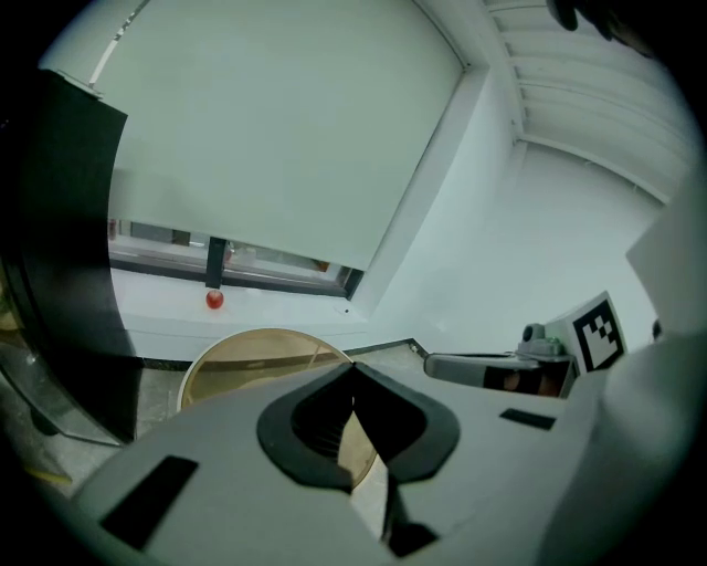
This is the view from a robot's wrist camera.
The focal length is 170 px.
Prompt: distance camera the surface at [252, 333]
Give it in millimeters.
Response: 560 millimeters

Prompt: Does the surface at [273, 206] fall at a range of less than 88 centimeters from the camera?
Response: Yes

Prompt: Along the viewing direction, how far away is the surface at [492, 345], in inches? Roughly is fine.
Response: 50 inches

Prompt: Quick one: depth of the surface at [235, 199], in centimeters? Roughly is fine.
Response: 55 centimeters

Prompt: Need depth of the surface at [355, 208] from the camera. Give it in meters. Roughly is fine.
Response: 0.85 meters

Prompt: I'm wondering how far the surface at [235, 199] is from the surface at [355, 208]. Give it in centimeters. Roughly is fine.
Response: 57 centimeters

